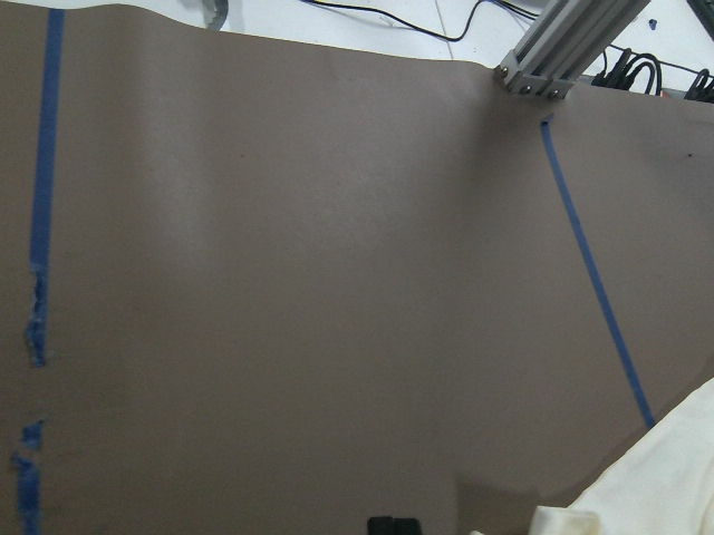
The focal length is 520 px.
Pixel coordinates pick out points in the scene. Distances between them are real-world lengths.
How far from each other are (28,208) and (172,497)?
18.5cm

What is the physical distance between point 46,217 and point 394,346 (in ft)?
0.739

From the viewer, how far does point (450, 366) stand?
34.9cm

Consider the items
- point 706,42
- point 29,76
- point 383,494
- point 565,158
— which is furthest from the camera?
point 706,42

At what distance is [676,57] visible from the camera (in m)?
0.815

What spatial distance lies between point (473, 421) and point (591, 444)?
0.302 ft

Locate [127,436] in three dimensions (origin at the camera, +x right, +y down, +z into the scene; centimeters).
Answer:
(-12.1, 8.7, 27.2)

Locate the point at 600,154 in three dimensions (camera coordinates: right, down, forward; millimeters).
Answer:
(230, -110, 491)

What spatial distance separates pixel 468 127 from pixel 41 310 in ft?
1.135

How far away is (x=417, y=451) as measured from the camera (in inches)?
12.51

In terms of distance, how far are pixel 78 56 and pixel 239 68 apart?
109 mm

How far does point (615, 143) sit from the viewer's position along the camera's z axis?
50.5 cm

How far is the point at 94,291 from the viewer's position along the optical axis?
0.296 meters

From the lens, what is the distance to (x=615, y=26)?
421 millimetres

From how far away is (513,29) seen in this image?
2.319ft

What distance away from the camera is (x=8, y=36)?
0.342 metres

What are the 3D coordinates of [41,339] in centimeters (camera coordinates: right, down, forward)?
(-16.9, 3.7, 27.8)

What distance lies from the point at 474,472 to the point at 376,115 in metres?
0.275

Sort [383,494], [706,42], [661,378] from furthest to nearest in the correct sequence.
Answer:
[706,42]
[661,378]
[383,494]

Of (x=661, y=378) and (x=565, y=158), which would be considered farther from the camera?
(x=565, y=158)

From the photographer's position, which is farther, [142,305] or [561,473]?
[561,473]

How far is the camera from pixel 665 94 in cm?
73.9

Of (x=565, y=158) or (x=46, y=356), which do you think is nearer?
(x=46, y=356)
